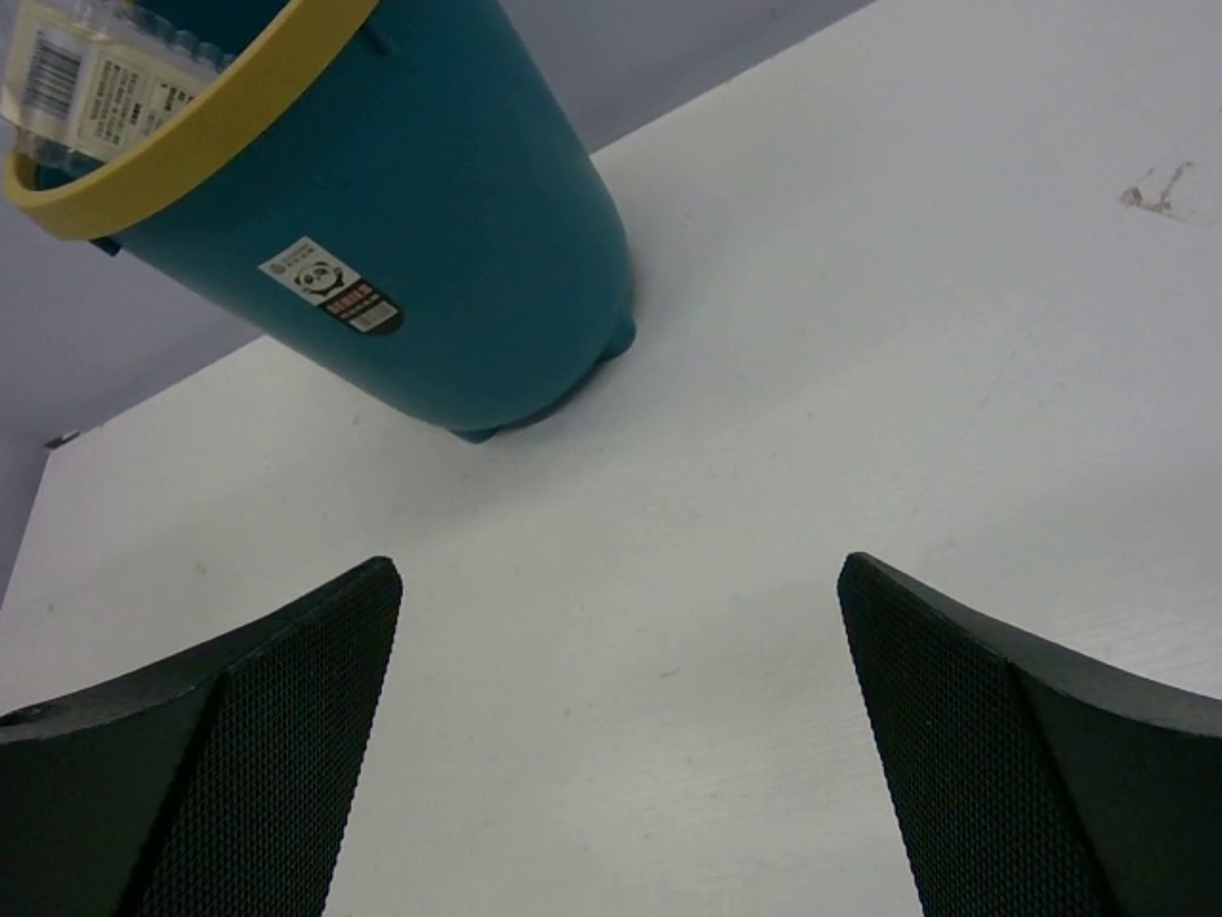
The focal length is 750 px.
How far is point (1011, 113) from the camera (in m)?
0.434
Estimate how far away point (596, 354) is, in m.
0.467
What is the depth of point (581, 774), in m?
0.387
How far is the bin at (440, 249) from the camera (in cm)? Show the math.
Physical size: about 28.6 cm
Edges: (31, 219), (619, 219)
Size in pixels = 619 - 31 = 588 px
Depth = focal length * physical size / size in pixels = 750 * 28.6 / 588 = 36.5 cm
